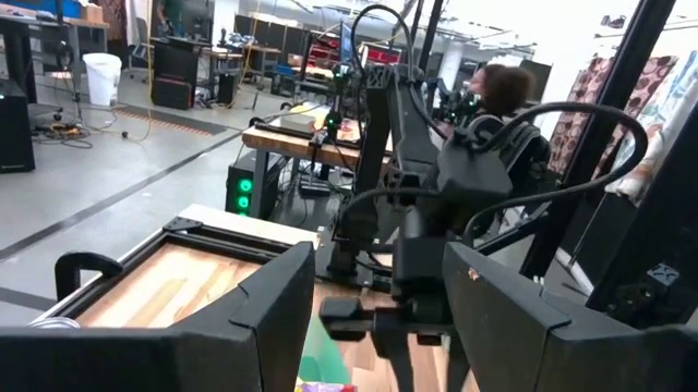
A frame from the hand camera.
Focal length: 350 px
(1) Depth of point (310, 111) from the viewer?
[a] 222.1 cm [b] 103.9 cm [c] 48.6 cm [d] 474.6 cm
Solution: a
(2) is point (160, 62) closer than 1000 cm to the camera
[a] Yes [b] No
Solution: a
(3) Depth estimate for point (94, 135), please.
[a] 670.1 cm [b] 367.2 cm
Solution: b
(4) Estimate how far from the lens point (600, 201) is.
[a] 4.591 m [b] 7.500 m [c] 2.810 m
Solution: c
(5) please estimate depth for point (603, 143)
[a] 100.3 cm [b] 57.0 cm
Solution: b
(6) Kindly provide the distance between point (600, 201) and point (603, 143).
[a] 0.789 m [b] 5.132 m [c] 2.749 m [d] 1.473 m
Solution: c
